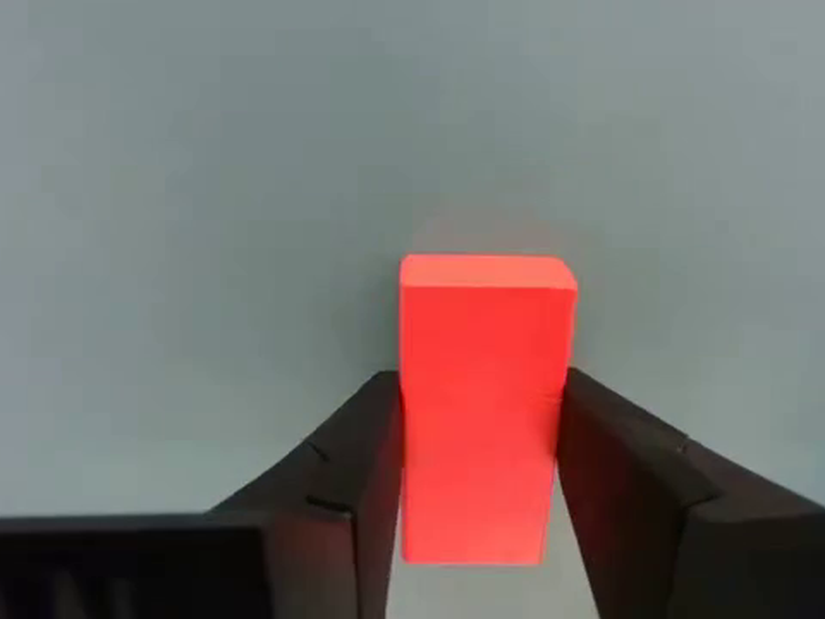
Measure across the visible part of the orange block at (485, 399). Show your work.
Real size ~ 6.1 cm
Opposite edges: (482, 562), (489, 256)
Apparent size = sqrt((489 - 482)**2 + (562 - 256)**2) = 306 px
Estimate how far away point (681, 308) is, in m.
0.112
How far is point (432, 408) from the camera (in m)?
0.097
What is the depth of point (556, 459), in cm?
10.2
